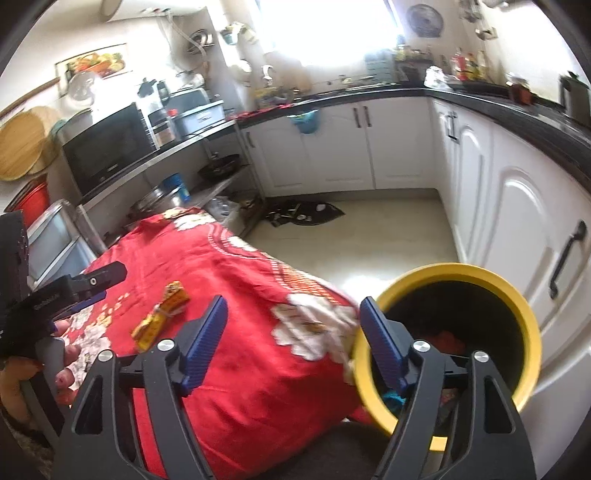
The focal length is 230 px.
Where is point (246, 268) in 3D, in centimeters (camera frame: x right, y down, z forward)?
(-7.4, 4.0, 34.8)

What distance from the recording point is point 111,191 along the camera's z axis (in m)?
0.71

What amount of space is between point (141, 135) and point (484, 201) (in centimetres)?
126.0

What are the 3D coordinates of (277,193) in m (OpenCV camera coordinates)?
(-0.128, -0.379, 1.722)

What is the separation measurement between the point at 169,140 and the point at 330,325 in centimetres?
119.5

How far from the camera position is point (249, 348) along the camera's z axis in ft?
0.74

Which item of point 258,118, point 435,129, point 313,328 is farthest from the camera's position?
point 258,118

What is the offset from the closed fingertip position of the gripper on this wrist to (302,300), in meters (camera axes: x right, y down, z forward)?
(0.009, 0.029, 0.127)

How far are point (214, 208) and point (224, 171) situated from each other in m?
0.29

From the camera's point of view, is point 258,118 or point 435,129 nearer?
point 435,129

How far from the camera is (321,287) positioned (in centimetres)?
27.9

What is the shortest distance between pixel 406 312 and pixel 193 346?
0.33 metres

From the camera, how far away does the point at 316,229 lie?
1408mm

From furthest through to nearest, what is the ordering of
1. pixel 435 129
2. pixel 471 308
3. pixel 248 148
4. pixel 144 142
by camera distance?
pixel 248 148 → pixel 435 129 → pixel 144 142 → pixel 471 308

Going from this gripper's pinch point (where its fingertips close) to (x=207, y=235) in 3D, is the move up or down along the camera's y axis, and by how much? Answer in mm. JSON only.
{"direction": "up", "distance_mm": 52}

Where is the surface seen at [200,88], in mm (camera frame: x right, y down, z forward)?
(-680, -1126, 1267)

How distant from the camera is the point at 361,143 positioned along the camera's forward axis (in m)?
1.24

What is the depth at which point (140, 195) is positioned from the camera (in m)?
1.17

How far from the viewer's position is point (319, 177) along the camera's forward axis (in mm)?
1500

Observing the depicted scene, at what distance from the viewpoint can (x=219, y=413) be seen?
0.17m

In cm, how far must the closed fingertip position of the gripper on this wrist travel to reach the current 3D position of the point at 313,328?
11.7

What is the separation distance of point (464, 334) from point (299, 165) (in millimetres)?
1407

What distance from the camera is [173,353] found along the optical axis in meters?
0.07

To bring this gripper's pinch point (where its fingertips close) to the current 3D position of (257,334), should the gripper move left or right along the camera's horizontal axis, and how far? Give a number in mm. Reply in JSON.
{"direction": "left", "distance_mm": 43}

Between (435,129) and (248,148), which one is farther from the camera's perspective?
(248,148)

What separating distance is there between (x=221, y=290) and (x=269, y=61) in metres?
1.98

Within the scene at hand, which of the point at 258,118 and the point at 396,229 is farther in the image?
the point at 258,118
